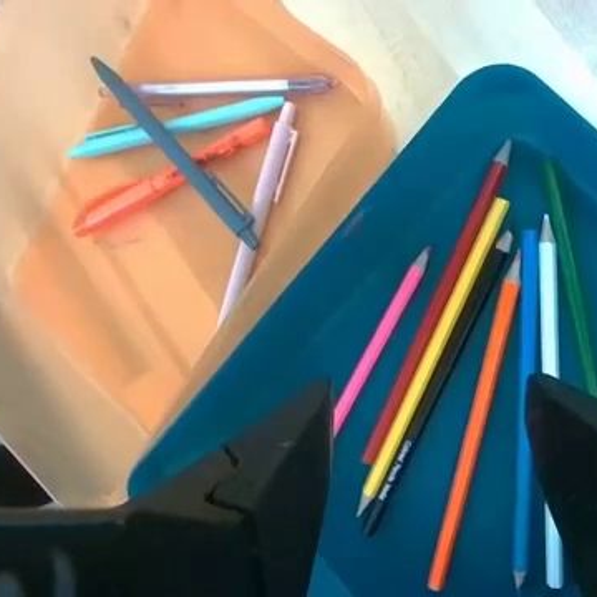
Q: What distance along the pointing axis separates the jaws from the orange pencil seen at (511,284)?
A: Approx. 13.5 cm.
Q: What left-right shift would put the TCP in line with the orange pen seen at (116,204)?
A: 16.4 cm left.
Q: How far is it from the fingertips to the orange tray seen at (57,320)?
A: Approx. 31.9 cm.
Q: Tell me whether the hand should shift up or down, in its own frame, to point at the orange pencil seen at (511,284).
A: Down.
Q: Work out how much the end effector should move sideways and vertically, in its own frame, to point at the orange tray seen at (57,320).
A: 21.6 cm left / 7.6 cm down.
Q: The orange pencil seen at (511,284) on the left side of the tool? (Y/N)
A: N.
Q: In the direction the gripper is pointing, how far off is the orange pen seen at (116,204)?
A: Approx. 21.9 cm.
